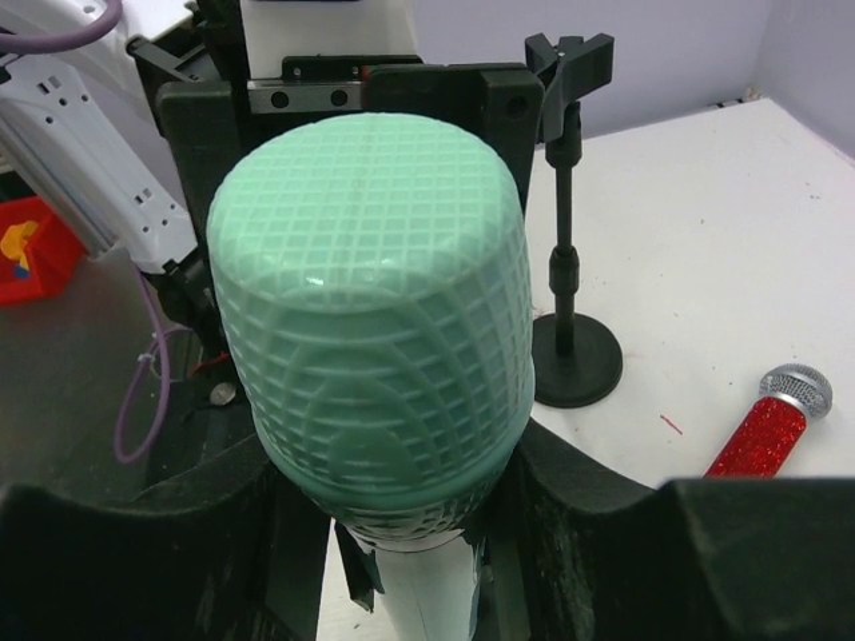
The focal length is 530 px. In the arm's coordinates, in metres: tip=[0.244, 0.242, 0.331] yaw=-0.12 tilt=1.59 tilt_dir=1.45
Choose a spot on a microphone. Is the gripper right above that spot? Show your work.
Microphone: at (796, 394)
Going straight down, the gripper lands at: (498, 631)
Error right in the image ~ 0.256 m
Error up in the image ~ 0.145 m
Image right, in the arm's axes = (cos(yaw), sin(yaw)) = (cos(-0.12), sin(-0.12)) = (0.993, -0.120)
Image up, in the arm's axes = (-sin(yaw), cos(yaw)) = (0.120, 0.993)
Move = error right * image right + error up * image up = 0.256 * (0.993, -0.120) + 0.145 * (0.120, 0.993) = (0.272, 0.113) m
New position = tip + move = (0.244, 0.242) + (0.272, 0.113) = (0.516, 0.355) m
Length of the move = sqrt(0.272**2 + 0.113**2) = 0.295 m
Lined up (within 0.02 m)? 0.295 >= 0.02, so no
